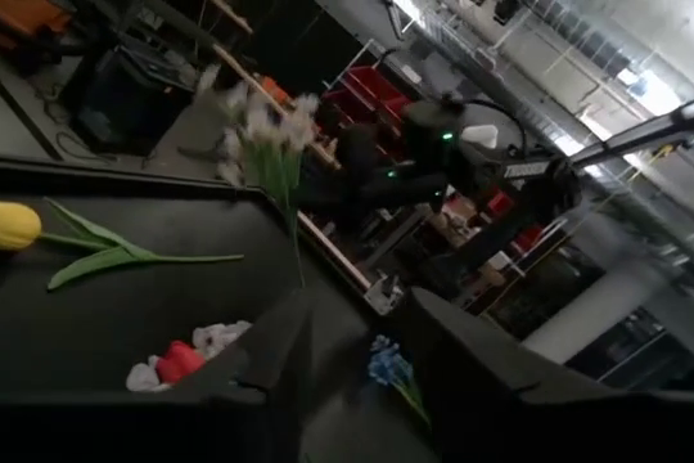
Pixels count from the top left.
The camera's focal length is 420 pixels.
### Does the stem at (x=49, y=237) appear on the right-hand side relative to the gripper?
nope

### Is the broad leaf at (x=111, y=257) left or right of the gripper, and by how much in metres?
left by 0.197

### How much further along its pointing direction must the tool tip go to reach the level of the broad leaf at (x=111, y=257) in metres? Number only.
0.241

